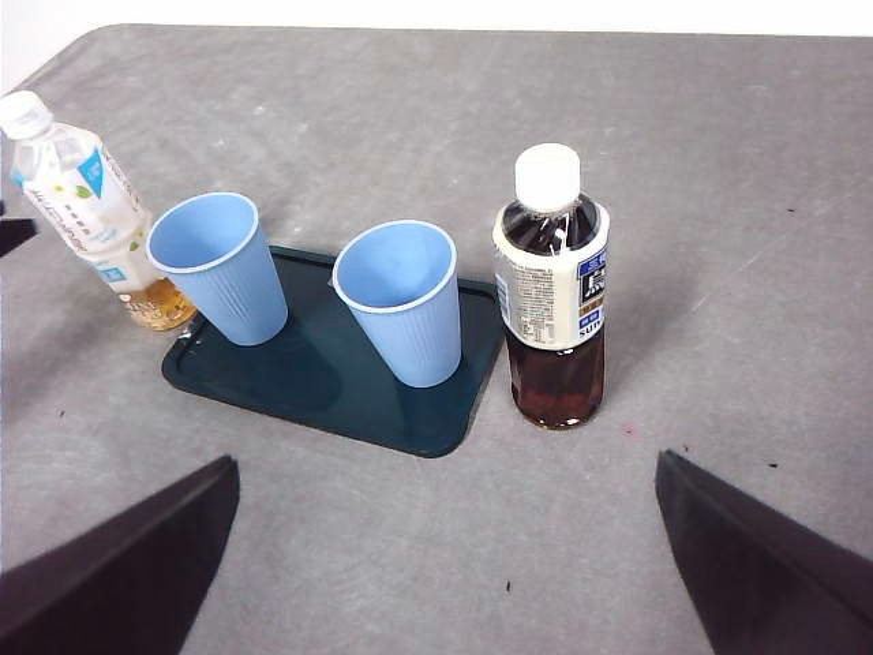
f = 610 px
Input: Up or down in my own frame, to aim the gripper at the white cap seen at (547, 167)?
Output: up
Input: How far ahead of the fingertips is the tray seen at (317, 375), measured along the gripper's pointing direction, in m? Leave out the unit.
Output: 0.333
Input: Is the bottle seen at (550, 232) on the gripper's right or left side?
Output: right
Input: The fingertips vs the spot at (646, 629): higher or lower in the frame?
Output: Higher.
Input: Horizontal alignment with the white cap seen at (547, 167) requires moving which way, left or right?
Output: right
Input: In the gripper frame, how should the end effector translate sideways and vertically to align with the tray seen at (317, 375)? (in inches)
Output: 4.1 to the left, 5.5 down
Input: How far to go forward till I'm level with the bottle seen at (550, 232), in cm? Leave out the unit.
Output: 19.5
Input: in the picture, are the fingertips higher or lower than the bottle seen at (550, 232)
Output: Lower.
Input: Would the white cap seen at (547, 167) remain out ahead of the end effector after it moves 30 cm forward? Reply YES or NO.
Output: NO.
